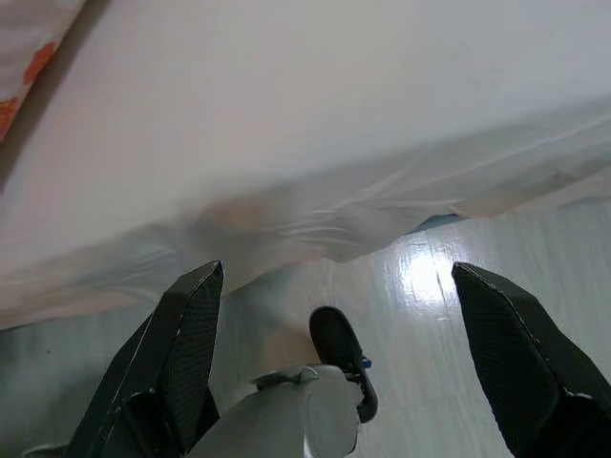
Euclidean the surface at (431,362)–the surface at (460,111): 55.7 centimetres
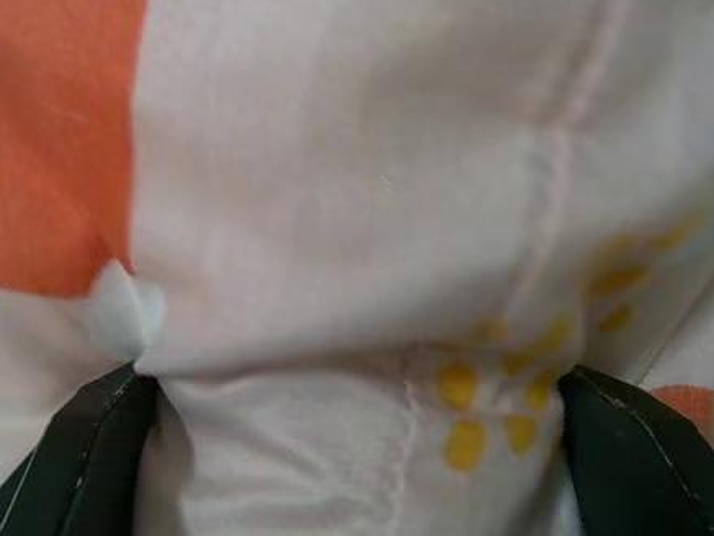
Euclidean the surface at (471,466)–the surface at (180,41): 6.4 centimetres
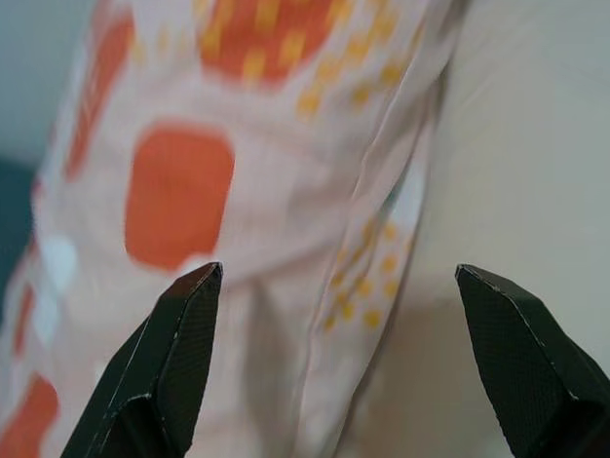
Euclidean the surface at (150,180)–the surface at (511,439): 15.7 centimetres
